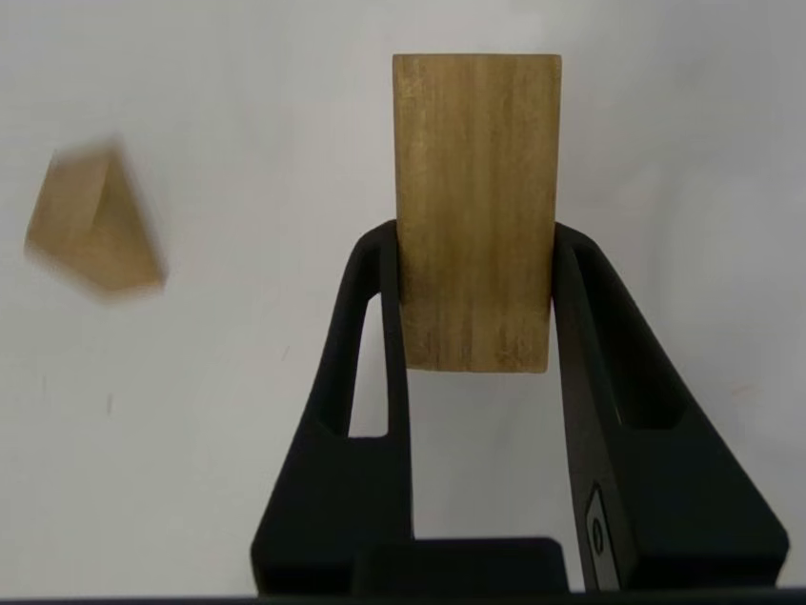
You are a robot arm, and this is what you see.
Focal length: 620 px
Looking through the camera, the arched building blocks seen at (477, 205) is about 10.9 cm away.
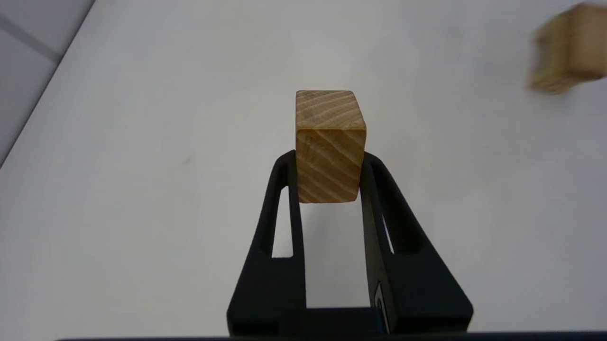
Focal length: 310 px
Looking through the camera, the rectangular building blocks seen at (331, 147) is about 11.4 cm away.
